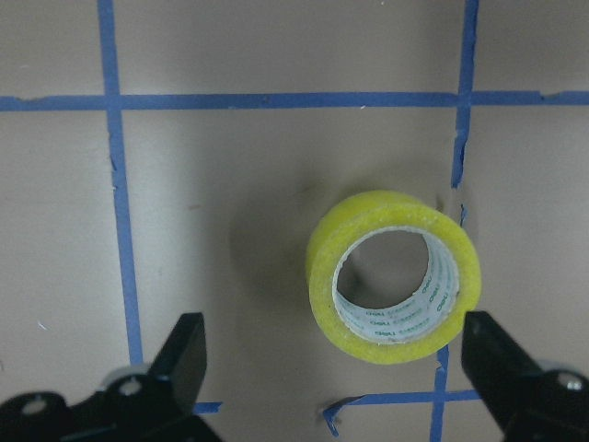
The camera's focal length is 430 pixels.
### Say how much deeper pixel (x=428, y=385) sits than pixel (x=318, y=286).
7 centimeters.

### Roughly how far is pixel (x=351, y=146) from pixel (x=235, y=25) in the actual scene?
11 centimeters.

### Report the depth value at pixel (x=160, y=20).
28 centimeters.

